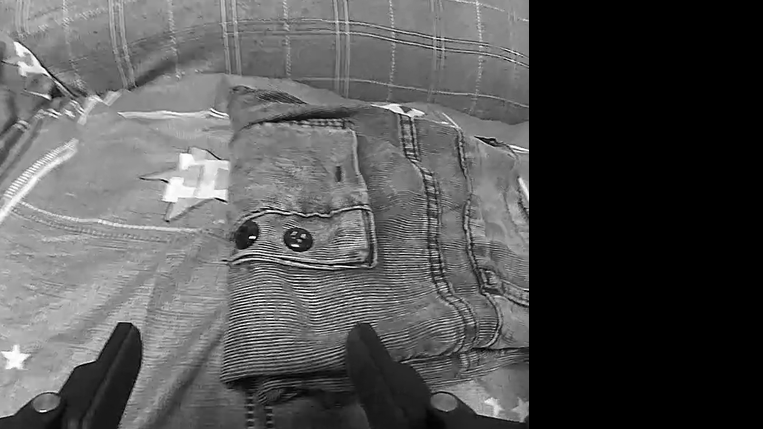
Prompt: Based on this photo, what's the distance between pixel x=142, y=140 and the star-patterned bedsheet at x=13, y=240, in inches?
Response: In the real scene, pixel x=142, y=140 and the star-patterned bedsheet at x=13, y=240 are separated by 6.2 inches, point to point.

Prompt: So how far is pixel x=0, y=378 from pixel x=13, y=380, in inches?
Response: Between pixel x=0, y=378 and pixel x=13, y=380, the distance is 0.4 inches.

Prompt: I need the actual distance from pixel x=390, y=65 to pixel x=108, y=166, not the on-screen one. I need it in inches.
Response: As the crow flies, pixel x=390, y=65 to pixel x=108, y=166 is 16.8 inches.

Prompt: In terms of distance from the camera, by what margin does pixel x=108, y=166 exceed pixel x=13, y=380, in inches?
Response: The front-to-back separation from pixel x=13, y=380 back to pixel x=108, y=166 is 5.8 inches.

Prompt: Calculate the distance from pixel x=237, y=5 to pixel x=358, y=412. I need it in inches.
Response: The straight-line distance between pixel x=237, y=5 and pixel x=358, y=412 is 19.6 inches.

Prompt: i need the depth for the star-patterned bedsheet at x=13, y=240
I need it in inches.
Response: The distance between the lens and the star-patterned bedsheet at x=13, y=240 is 8.9 inches.

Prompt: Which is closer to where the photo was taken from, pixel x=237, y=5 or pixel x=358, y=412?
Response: Weighing pixel x=237, y=5 against pixel x=358, y=412 for camera distance, the nearer is pixel x=358, y=412.

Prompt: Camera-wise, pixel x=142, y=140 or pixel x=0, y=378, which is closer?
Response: Pixel x=142, y=140 and pixel x=0, y=378 differ in depth, and the closer of them is pixel x=0, y=378.

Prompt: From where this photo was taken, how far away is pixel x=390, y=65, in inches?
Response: The image puts pixel x=390, y=65 at a depth of 20.0 inches.

